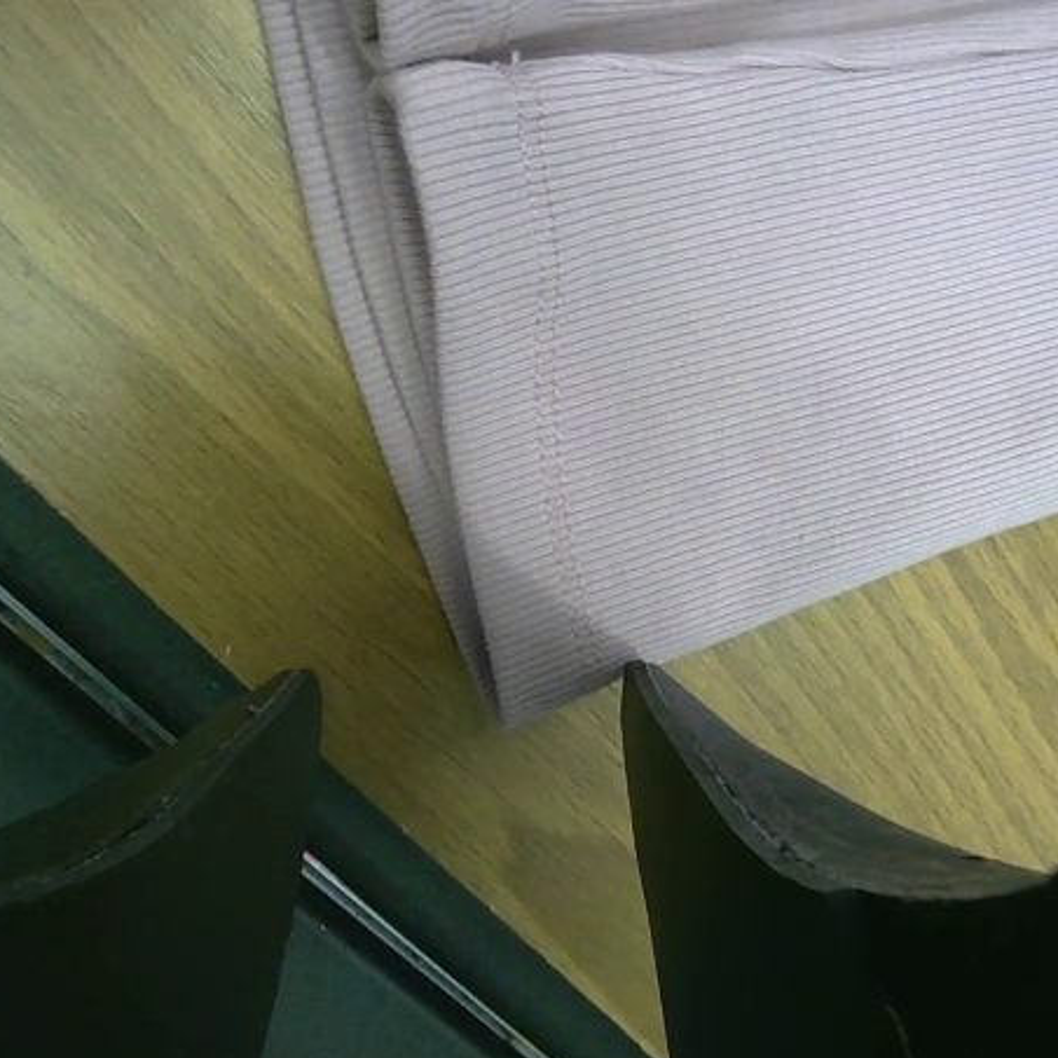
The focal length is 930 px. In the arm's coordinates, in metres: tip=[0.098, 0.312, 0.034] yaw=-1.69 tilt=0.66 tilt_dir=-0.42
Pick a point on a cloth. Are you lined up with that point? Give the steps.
Cloth: pixel (747, 305)
Where the gripper would land, going straight down: (457, 668)
Gap right in the picture ≈ 0.046 m
Gap up in the picture ≈ 0.059 m
Picture right, in the arm's axes = (cos(yaw), sin(yaw)) = (cos(-1.69), sin(-1.69)) = (-0.119, -0.993)
Picture up, in the arm's axes = (-sin(yaw), cos(yaw)) = (0.993, -0.119)
Move = gap right × picture right + gap up × picture up = 0.046 × (-0.119, -0.993) + 0.059 × (0.993, -0.119) = (0.053, -0.053) m
Target = tip + move = (0.098, 0.312) + (0.053, -0.053) = (0.151, 0.259) m
Distance to move = √(0.053² + (-0.053)²) = 0.075 m
Lined up (within 0.02 m)? 0.075 ≥ 0.02, so no
